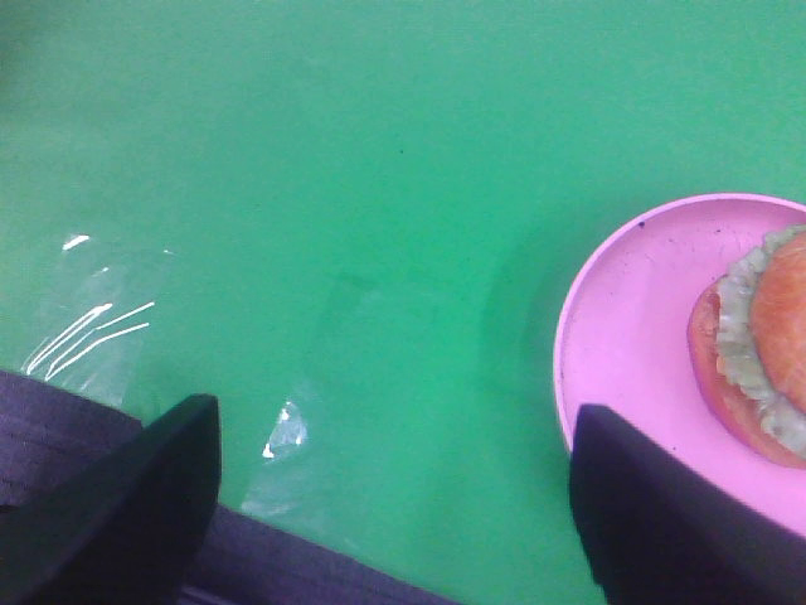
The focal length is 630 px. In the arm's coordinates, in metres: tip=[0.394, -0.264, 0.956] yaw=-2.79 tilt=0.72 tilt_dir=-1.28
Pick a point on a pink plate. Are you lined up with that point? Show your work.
Pink plate: pixel (622, 359)
Spot straight below the gripper: (372, 483)
Error right in the picture ~ 0.127 m
Error up in the picture ~ 0.060 m
Picture right, in the arm's axes = (cos(yaw), sin(yaw)) = (cos(-2.79), sin(-2.79)) = (-0.939, -0.344)
Picture up, in the arm's axes = (-sin(yaw), cos(yaw)) = (0.344, -0.939)
Move = error right * picture right + error up * picture up = 0.127 * (-0.939, -0.344) + 0.060 * (0.344, -0.939) = (-0.099, -0.100) m
Target = tip + move = (0.394, -0.264) + (-0.099, -0.100) = (0.295, -0.364) m
Distance to move = sqrt((-0.099)**2 + (-0.100)**2) = 0.141 m
Lined up (within 0.02 m)? 0.141 >= 0.02, so no
